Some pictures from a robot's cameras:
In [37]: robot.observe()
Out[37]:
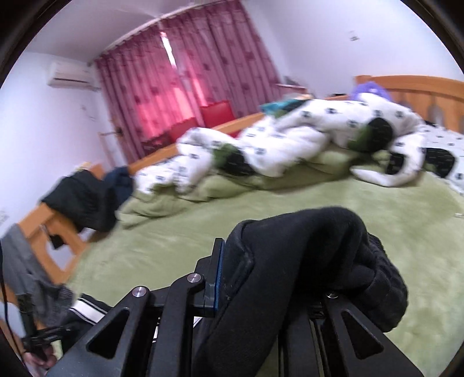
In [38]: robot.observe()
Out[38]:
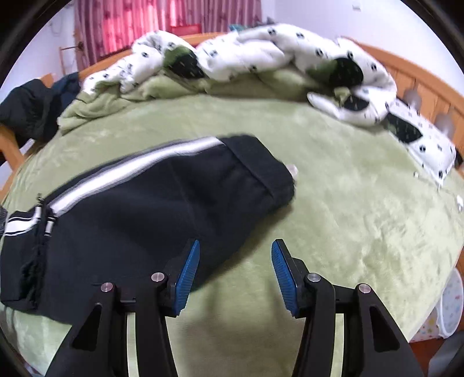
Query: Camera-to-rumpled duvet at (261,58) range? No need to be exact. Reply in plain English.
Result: Depth: 41 cm.
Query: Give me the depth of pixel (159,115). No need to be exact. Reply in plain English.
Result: It's roughly 45 cm from the lens.
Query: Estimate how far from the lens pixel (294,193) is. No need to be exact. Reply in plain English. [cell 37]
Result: Maybe 59 cm.
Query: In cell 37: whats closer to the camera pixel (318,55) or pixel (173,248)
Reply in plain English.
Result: The closer one is pixel (173,248).
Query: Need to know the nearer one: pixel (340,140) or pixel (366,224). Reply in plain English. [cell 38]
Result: Pretty sure it's pixel (366,224).
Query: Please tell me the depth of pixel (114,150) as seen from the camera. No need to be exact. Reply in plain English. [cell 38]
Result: Depth: 34 cm.
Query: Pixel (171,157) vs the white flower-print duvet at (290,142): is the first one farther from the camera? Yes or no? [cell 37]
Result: yes
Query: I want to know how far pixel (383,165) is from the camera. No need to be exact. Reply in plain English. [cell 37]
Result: I'd estimate 41 cm.
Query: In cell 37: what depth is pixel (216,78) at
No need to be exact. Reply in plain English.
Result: I'd say 189 cm.
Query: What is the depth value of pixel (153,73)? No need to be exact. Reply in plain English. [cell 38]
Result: About 50 cm.
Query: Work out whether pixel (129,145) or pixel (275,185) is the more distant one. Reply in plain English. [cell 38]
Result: Pixel (129,145) is further.
